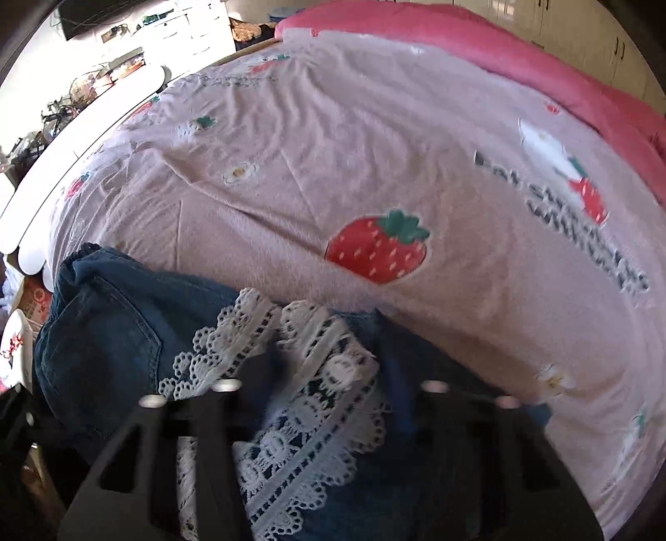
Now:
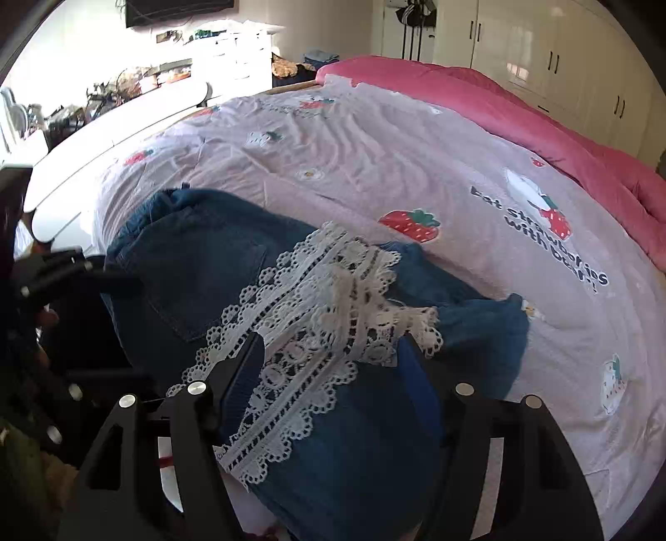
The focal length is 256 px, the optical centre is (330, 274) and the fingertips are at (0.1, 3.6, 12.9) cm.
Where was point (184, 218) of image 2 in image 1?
[83, 302]
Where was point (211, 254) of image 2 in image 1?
[113, 352]
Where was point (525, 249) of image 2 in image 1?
[555, 258]
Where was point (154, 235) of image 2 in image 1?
[61, 333]
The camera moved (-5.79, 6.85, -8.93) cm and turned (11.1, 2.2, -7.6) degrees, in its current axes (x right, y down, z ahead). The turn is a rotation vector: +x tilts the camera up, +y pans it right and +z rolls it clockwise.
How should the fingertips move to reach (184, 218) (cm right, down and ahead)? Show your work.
Match in image 1: (83, 302)
Lens distortion: too large to triangulate
Estimated depth: about 19.7 cm
Right of the camera: about -13.0 cm
Down from the camera: about -5.0 cm
From the fingertips = (right, down, depth) - fingertips = (-13.0, -5.0, 19.7) - (0.1, 3.6, 12.9) = (-13.1, -8.6, 6.8) cm
Would closing now pinch that exact spot? no
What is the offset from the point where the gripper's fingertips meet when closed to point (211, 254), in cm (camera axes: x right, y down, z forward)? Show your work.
Match in image 1: (113, 352)
Lens distortion: too large to triangulate
Estimated depth: about 19.0 cm
Right of the camera: about -9.6 cm
Down from the camera: about -1.6 cm
From the fingertips = (right, down, depth) - fingertips = (-9.6, -1.6, 19.0) - (0.1, 3.6, 12.9) = (-9.7, -5.2, 6.1) cm
Would closing now pinch that exact spot? no
